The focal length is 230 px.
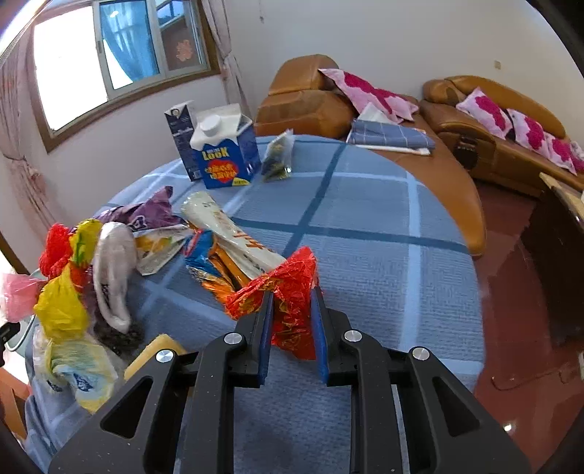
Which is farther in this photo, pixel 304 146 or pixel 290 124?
pixel 290 124

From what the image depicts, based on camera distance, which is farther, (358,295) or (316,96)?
(316,96)

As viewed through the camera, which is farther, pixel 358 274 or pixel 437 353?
pixel 358 274

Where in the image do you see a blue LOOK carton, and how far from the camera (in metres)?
(224, 160), 0.285 metres

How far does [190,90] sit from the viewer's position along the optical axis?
1561 millimetres

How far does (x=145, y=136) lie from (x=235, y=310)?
174.3 cm

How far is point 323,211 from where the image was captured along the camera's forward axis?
0.230 meters

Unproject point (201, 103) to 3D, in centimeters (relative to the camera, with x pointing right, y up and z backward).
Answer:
(-82.6, 129.2, -173.5)

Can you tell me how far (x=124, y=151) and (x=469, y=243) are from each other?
188.6cm

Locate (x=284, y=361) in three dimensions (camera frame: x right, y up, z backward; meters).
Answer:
(-0.003, -0.076, -0.126)

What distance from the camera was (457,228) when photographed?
0.569ft

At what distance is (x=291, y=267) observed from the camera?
0.387ft

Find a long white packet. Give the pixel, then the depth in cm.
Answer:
(226,233), 15.0 cm

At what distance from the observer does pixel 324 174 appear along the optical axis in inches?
11.17

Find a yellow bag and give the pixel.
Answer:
(60, 306)

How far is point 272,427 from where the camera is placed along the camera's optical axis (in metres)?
0.093

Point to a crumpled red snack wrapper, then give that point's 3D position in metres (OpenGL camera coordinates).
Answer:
(288, 292), at (0.000, -0.027, -0.114)

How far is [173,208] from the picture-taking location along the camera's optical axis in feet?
0.965

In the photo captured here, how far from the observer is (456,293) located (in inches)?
5.06

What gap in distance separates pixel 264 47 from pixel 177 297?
262.0 cm

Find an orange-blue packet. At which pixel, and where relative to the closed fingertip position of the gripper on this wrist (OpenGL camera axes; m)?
(208, 255), offset (-0.055, 0.025, -0.015)

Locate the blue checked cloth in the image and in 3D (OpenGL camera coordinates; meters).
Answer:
(383, 233), at (0.084, 0.005, -0.189)

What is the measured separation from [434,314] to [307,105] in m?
1.057
